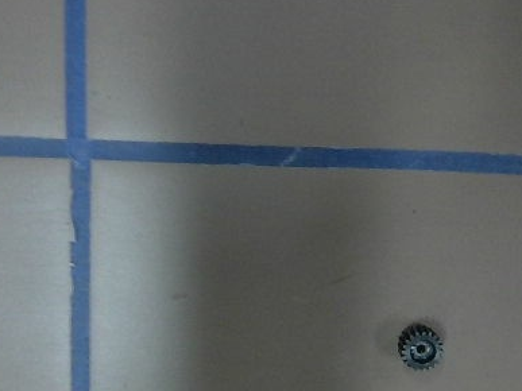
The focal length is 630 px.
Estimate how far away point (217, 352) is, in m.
0.321
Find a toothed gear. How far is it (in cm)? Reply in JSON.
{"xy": [421, 348], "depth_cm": 32.0}
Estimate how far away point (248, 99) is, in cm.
29.6
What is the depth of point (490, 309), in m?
0.317
